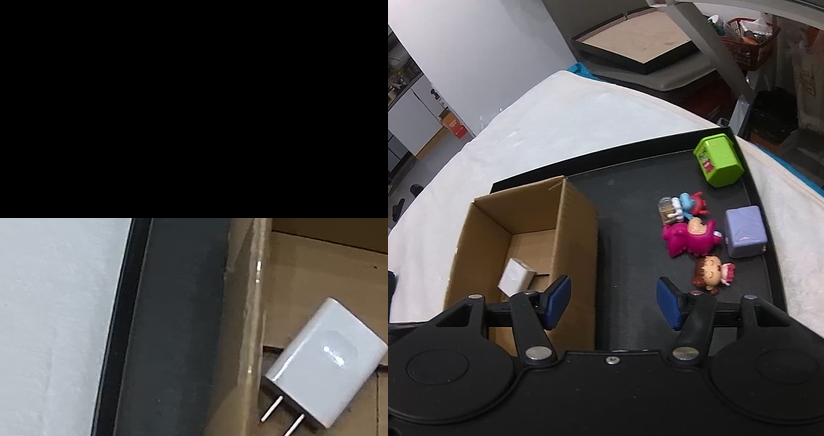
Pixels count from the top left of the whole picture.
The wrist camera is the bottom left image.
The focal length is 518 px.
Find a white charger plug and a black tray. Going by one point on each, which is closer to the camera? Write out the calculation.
White charger plug: pixel (325, 360), depth ≈ 20.6 cm
Black tray: pixel (144, 349), depth ≈ 23.5 cm
Comparison: 20.6 < 23.5
Closer to the camera: white charger plug
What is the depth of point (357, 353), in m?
0.207
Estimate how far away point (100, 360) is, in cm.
23.5
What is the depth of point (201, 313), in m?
0.244
